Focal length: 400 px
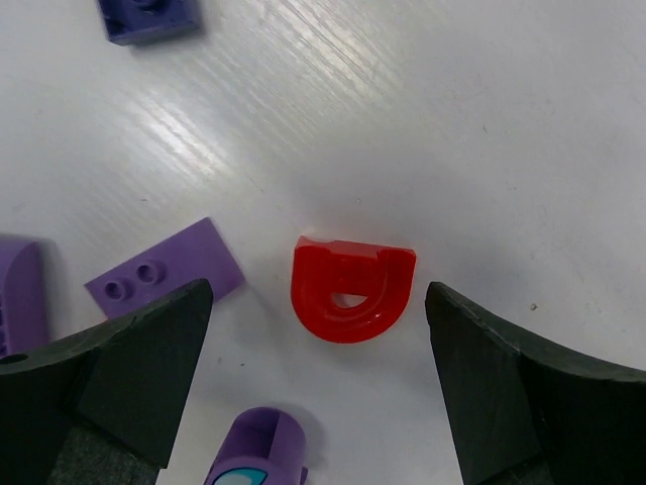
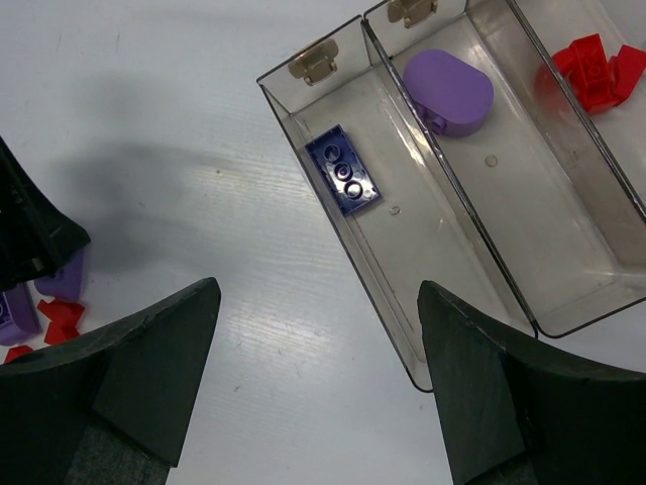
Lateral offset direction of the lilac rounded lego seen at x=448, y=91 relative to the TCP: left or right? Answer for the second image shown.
From what I can see, right.
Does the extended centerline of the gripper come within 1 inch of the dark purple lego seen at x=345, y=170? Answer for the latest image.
No.
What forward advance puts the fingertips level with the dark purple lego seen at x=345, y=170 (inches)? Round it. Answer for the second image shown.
6 inches from the fingertips.
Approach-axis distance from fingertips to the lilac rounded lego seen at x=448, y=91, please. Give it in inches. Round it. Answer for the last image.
Around 6 inches to go.
